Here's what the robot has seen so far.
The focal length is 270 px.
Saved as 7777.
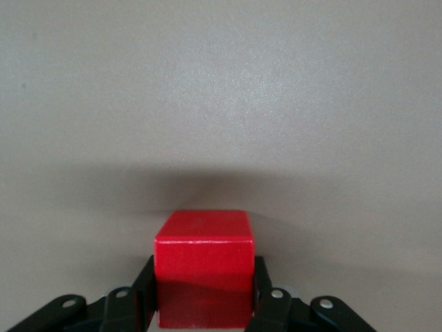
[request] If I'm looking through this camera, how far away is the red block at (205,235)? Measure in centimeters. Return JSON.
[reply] {"value_cm": 13.2}
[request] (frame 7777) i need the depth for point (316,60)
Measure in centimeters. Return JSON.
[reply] {"value_cm": 15.5}
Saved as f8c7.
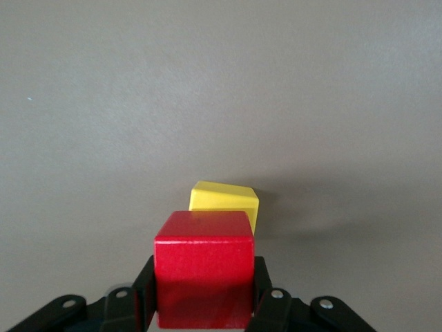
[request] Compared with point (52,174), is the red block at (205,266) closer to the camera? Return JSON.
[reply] {"value": true}
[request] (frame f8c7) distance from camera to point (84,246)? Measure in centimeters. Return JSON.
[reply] {"value_cm": 24.4}
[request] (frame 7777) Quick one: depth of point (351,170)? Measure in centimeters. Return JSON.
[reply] {"value_cm": 16.4}
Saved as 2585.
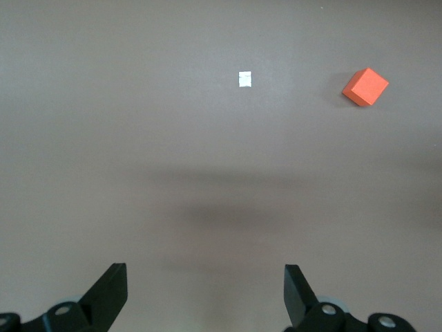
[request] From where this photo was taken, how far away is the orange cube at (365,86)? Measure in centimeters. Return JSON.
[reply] {"value_cm": 48.4}
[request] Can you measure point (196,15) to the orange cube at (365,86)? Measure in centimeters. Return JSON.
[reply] {"value_cm": 34.5}
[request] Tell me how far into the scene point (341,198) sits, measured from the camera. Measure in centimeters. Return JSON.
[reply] {"value_cm": 57.4}
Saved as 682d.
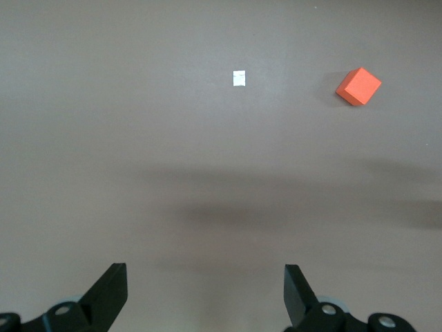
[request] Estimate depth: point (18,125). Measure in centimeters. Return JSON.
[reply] {"value_cm": 57.2}
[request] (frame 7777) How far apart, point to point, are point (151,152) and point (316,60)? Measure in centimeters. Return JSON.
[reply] {"value_cm": 11.2}
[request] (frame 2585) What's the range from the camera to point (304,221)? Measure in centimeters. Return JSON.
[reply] {"value_cm": 58.8}
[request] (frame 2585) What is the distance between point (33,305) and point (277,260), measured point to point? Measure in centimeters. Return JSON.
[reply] {"value_cm": 62.5}
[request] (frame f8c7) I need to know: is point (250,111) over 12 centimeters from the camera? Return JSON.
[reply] {"value": true}
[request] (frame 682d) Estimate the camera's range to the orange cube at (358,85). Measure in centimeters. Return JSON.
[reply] {"value_cm": 48.7}
